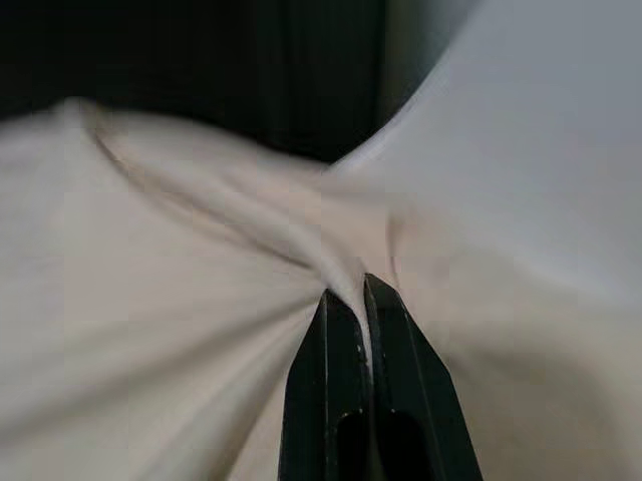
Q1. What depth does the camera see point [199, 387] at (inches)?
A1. Roughly 3.8 in

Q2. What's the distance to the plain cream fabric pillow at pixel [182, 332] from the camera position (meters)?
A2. Roughly 0.104 m

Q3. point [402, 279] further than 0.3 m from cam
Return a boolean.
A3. False

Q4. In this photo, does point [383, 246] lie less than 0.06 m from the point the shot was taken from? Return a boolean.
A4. False

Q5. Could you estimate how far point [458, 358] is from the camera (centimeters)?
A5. Roughly 10.2 cm

